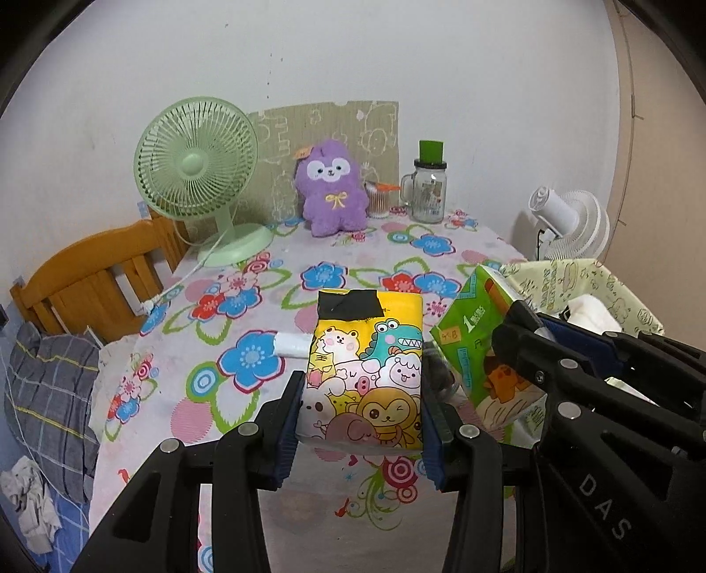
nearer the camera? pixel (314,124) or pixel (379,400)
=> pixel (379,400)
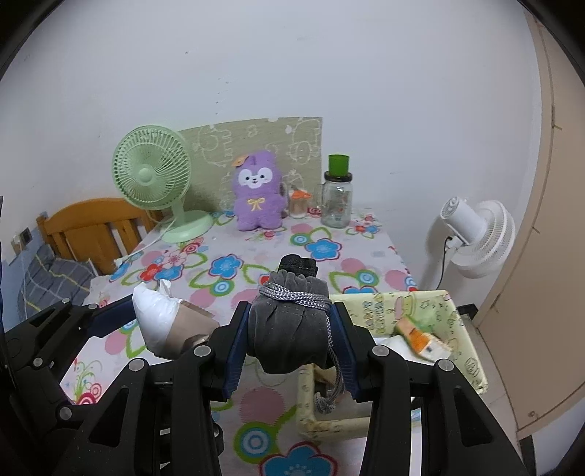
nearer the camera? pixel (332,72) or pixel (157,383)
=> pixel (157,383)
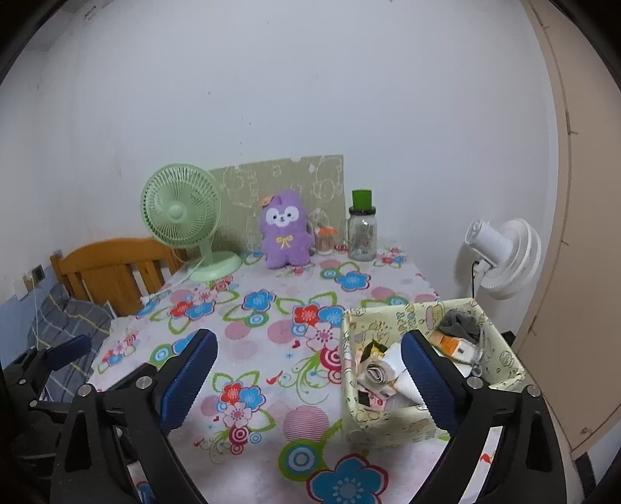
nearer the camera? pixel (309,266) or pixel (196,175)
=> pixel (196,175)
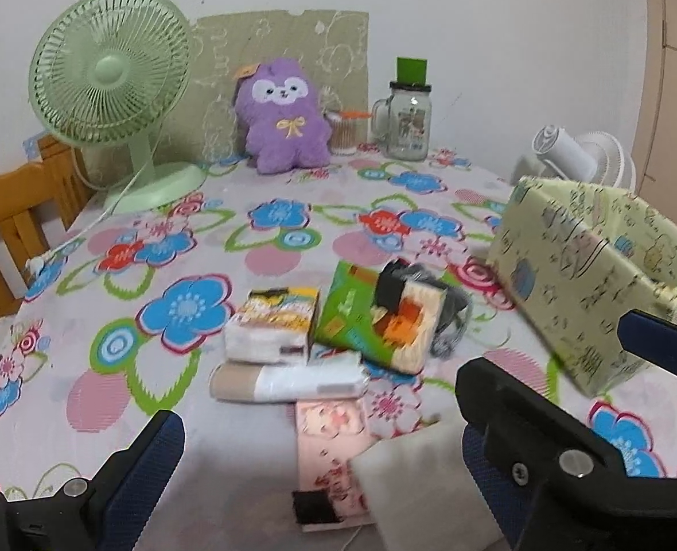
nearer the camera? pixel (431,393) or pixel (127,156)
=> pixel (431,393)
